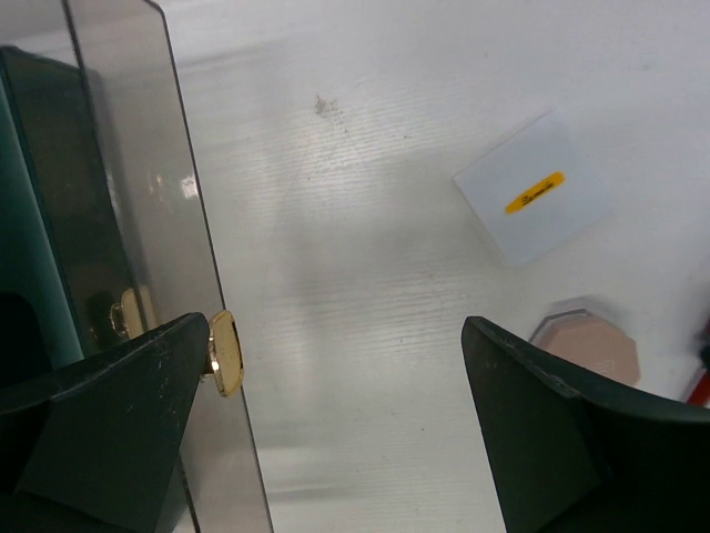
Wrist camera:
- If the image were rotated 180 degrees, which side would the pink octagonal compact be on, right or left?
- left
- Measuring the pink octagonal compact's sideways offset from the gripper along the camera's right-to-left axis, is it negative or positive?
- negative
